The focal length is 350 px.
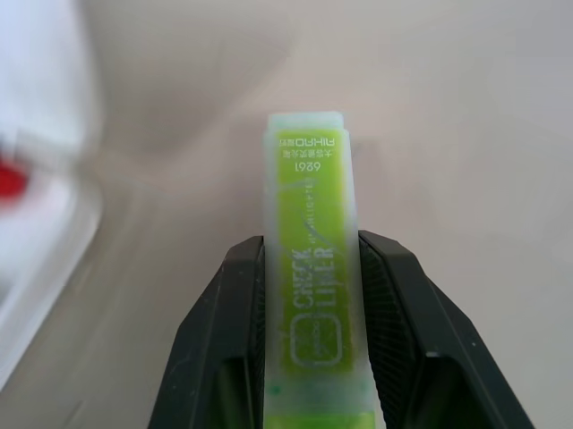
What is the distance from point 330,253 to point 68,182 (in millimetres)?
87

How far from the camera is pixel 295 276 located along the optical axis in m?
0.083

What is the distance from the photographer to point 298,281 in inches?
3.27

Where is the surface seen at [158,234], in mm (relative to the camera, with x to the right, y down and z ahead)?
(-38, 6, 110)

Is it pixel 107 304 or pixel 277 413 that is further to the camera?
pixel 107 304

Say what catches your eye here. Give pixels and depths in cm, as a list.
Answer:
- light green highlighter (309, 232): 8.8 cm

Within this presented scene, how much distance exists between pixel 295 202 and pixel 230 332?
4.1 cm

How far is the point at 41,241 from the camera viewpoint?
0.106m

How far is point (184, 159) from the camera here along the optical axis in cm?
11.9

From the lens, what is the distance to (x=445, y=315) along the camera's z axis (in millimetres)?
61

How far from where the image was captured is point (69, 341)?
0.334 feet

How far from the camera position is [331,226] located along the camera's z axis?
0.089 metres

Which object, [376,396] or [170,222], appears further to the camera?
[170,222]

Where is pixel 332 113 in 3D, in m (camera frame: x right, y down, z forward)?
(0.015, -0.029, 0.102)

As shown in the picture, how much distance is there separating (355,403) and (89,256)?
0.089 m

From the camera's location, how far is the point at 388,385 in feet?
0.224
